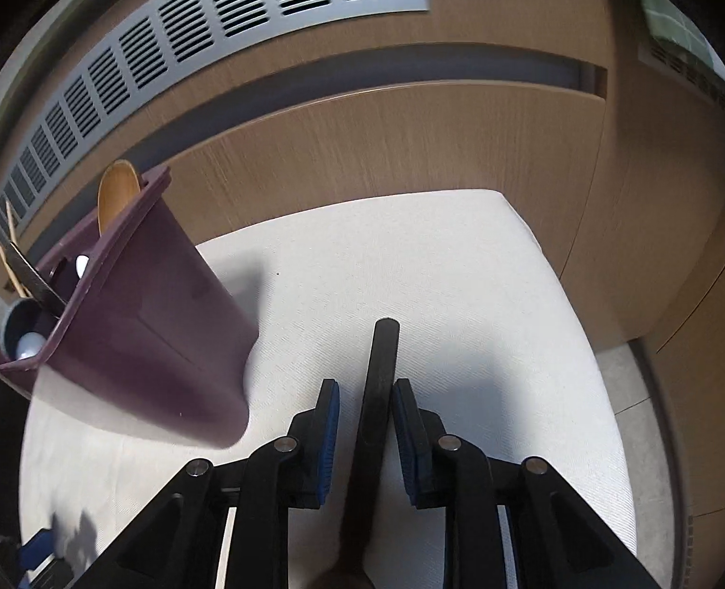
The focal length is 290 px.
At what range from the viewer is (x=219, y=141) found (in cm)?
17.2

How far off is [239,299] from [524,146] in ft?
0.778

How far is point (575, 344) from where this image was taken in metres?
0.117

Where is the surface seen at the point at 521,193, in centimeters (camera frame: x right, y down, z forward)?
(13.5, -8.8, 21.3)

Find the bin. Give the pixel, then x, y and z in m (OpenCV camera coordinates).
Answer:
(142, 348), at (-0.071, 0.016, 0.073)

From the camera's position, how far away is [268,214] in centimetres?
22.5

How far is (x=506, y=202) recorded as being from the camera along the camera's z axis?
0.197 metres

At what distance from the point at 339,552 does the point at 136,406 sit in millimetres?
95

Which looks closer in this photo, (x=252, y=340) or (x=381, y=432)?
(x=381, y=432)

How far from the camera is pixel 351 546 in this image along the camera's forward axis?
84 millimetres

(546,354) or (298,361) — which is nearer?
(546,354)

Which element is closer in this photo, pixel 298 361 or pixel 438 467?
pixel 438 467

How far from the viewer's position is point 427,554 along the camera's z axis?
0.249 ft

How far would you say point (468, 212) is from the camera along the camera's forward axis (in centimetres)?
19.3

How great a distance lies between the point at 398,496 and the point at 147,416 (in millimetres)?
101

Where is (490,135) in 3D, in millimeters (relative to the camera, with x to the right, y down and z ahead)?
(93, -118, 177)

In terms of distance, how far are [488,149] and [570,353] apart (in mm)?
154

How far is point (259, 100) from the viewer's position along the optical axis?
15.9 centimetres
